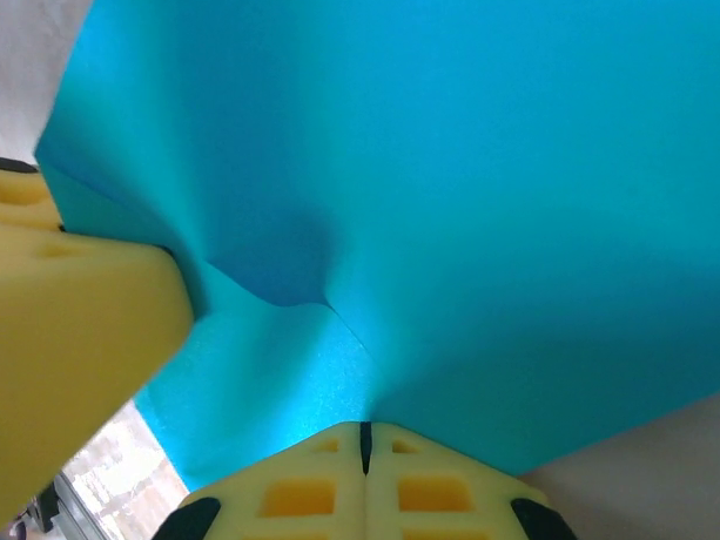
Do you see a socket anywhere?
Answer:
No.
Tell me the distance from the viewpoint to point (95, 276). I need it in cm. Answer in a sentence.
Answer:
The depth is 6.0 centimetres.
